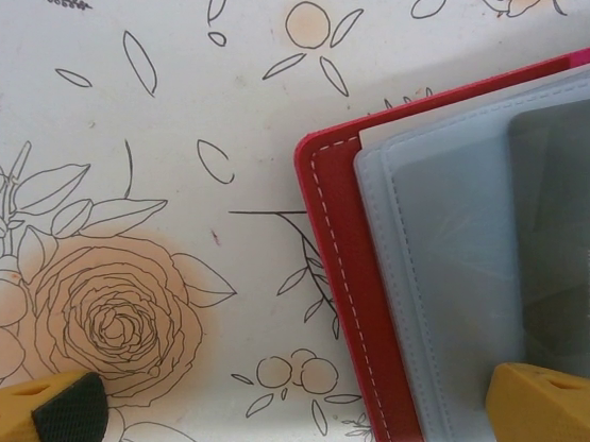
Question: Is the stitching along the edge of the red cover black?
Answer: No, the stitching along the edge of the red cover is white or pale.

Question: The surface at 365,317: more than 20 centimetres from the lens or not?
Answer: no

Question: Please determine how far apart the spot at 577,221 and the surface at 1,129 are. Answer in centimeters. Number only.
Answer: 11.6

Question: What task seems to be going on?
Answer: The gripper seems to be positioned over an item with clear plastic sleeves, perhaps to handle it or something in it, but the exact task isn't clear.

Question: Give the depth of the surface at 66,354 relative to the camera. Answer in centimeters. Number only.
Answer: 9.2

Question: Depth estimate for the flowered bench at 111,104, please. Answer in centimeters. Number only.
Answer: 8.6

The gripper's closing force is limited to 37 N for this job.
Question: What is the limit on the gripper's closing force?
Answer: The closing force is limited to 37 N.

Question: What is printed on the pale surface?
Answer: It has line drawings of flowers, leaves and round berries, some with a soft orange tint.

